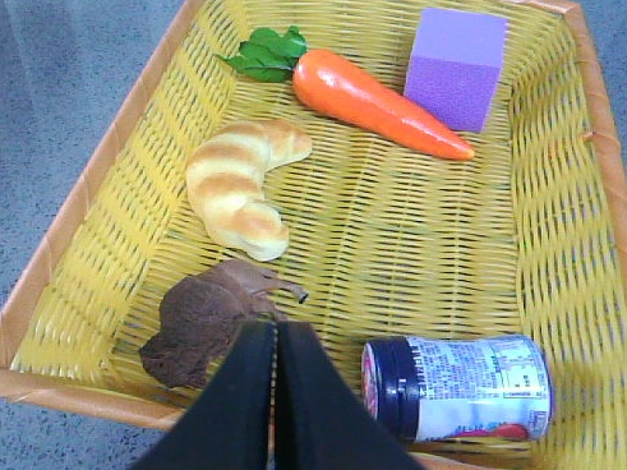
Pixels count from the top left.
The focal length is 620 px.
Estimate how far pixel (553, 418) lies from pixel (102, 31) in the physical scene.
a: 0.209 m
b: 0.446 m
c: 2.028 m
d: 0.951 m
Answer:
b
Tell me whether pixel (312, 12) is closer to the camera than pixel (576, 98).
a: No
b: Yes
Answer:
a
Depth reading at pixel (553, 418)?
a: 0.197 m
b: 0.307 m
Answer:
b
